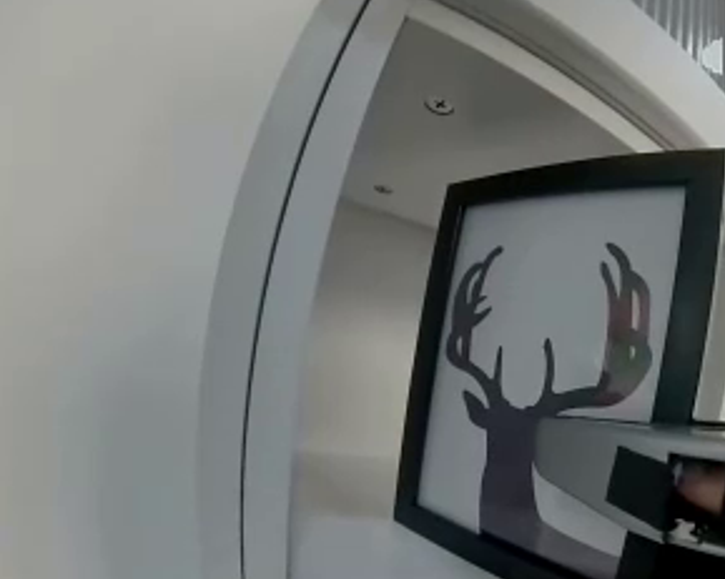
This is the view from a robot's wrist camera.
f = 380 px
Prompt: Work out how far the deer silhouette @ (513, 442) is from the camera's viewpoint. Use centimeters. Round it.
Response: 15 cm

Prompt: Pixel (671, 96) is how far from the camera? Use centimeters. Round it.
Response: 16 cm

Prompt: Is pixel (585, 482) set back farther from the camera than pixel (583, 229)? Return a boolean.
Response: False

Prompt: Depth to pixel (407, 121), please. Use centimeters. Round it.
Response: 23 cm

Prompt: How far does pixel (633, 249) lie from the point of view of this shot? Use centimeters. Round it.
Response: 12 cm

